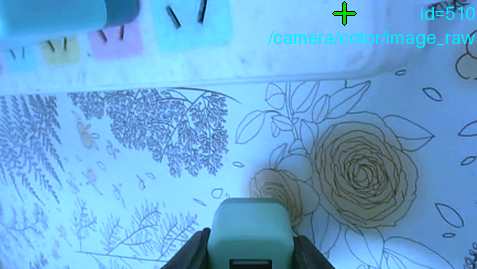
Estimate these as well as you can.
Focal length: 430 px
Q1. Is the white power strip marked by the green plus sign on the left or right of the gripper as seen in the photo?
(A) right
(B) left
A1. A

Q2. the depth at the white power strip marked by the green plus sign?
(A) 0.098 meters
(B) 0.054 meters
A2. A

